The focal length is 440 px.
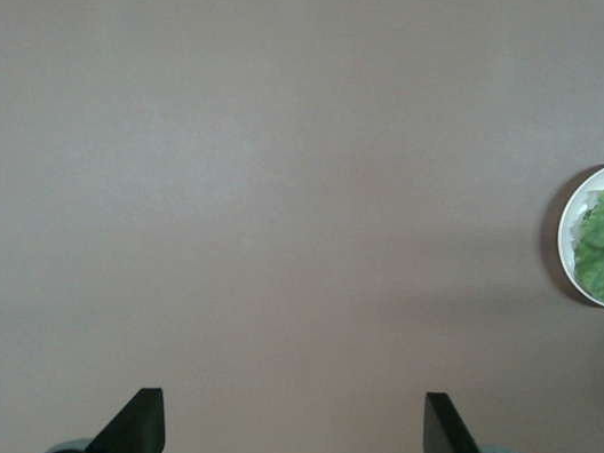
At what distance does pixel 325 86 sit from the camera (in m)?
0.596

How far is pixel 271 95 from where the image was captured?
601 millimetres

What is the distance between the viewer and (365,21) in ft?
1.926

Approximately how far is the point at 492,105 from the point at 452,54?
8.6cm

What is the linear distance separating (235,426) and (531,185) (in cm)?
53.6

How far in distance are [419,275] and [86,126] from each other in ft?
1.632

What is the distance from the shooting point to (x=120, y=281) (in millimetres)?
630

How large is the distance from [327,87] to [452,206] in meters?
0.231

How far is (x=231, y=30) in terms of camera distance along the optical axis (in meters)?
0.599

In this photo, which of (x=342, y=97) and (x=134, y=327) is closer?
(x=342, y=97)

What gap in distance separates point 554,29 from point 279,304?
1.698ft

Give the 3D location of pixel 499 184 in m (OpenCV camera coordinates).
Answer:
(0.267, -0.056, 0.590)

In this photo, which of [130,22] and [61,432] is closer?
[130,22]

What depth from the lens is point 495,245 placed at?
595 mm

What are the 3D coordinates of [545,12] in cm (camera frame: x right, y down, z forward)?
(31.7, -28.0, 57.2)

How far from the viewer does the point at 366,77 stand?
1.941 feet

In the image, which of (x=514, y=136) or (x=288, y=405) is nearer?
(x=514, y=136)

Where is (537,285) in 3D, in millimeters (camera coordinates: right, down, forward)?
(327, 82, 595)

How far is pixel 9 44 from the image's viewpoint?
61.8 centimetres

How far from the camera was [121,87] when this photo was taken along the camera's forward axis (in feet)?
2.008

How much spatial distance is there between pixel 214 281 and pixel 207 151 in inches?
7.05
